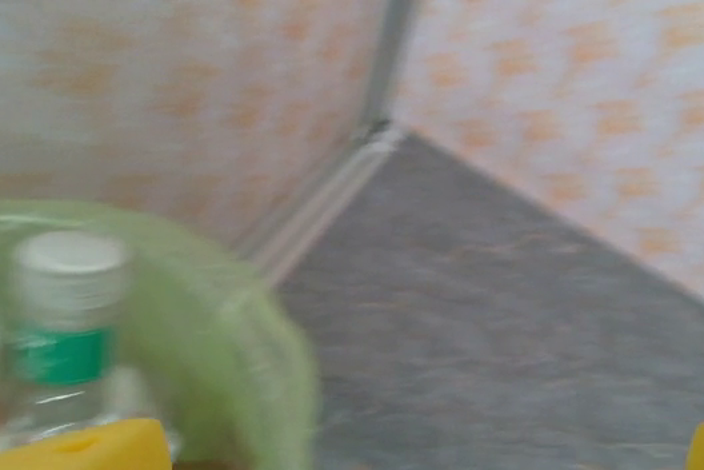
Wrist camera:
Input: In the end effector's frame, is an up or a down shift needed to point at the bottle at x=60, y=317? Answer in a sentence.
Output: You'd move down.
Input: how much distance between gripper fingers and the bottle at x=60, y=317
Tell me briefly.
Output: Distance from the fingertips to the bottle at x=60, y=317: 7.6 inches.
